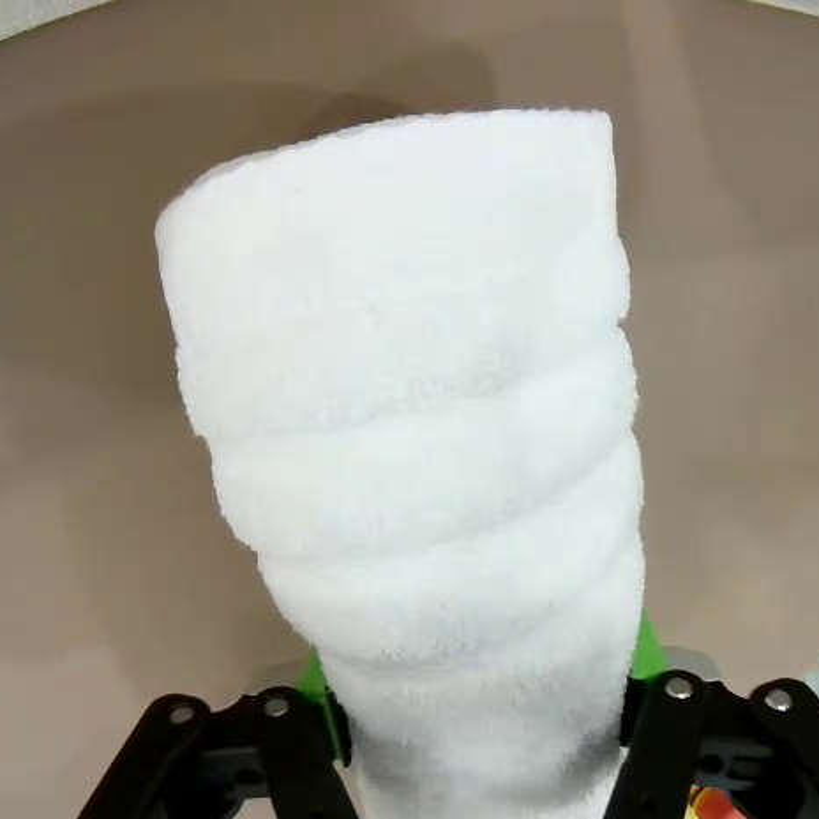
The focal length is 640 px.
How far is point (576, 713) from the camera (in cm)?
10.6
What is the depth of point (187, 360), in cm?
8.9
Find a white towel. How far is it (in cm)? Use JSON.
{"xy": [398, 292], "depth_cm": 7.8}
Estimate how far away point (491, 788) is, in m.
0.108
